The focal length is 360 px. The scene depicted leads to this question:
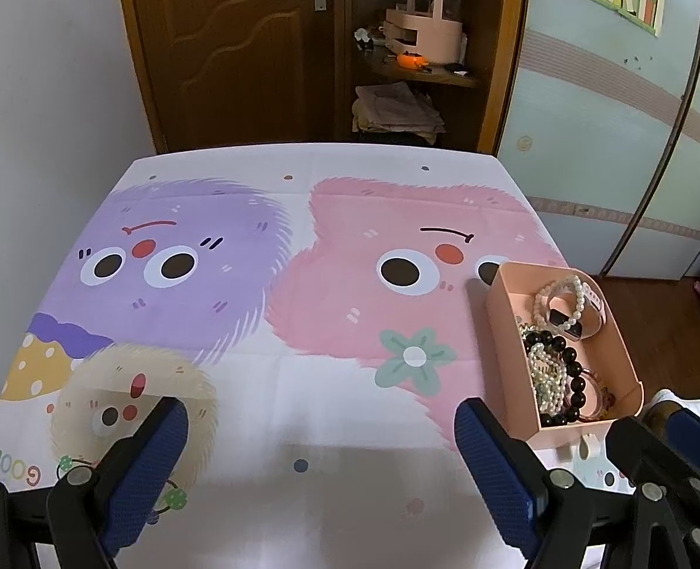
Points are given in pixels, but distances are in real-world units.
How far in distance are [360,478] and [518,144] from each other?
1003mm

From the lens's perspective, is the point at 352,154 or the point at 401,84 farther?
the point at 401,84

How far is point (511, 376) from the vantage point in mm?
277

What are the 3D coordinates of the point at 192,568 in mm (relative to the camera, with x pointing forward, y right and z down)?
(174, -104, 195)

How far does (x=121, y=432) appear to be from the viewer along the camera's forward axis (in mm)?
236

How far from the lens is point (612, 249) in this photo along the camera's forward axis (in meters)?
1.245

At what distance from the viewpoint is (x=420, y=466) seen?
0.241 metres

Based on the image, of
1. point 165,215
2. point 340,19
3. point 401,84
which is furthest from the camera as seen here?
point 401,84

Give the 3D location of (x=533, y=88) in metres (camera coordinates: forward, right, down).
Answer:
(0.780, 0.503, -0.528)

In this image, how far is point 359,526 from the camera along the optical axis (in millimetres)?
209

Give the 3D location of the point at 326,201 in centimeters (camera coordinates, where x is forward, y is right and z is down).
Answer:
(46.2, -2.9, -10.8)

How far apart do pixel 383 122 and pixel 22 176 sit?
3.706ft

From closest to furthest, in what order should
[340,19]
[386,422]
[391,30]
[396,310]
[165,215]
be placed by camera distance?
[386,422]
[396,310]
[165,215]
[391,30]
[340,19]

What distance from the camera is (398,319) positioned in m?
0.336

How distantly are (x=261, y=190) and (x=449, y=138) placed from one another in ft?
2.819

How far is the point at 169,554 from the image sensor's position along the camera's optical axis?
6.98 inches

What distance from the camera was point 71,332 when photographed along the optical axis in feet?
0.976

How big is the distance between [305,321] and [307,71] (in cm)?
133.7

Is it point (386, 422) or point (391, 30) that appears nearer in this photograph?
point (386, 422)

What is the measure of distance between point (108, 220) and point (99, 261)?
0.297ft

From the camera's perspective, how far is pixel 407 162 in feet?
1.806

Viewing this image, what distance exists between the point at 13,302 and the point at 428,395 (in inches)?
40.27

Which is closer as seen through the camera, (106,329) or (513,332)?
(513,332)
